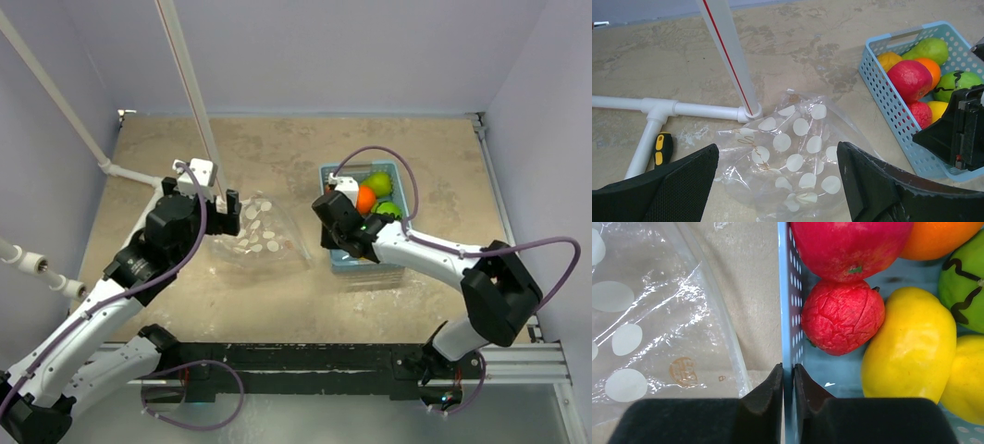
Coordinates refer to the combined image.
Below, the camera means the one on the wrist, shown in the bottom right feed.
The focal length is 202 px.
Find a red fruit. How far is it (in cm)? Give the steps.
Location: (844, 314)
Edges: (818, 347), (864, 281)
Apparent size = sqrt((864 - 818)^2 + (347 - 281)^2) = 80 px
Physical size: about 6.1 cm
Distance = focal length * physical size / apparent size = 202 * 6.1 / 80 = 15.4 cm
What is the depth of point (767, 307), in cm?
21.8
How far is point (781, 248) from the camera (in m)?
0.12
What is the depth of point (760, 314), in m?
0.22
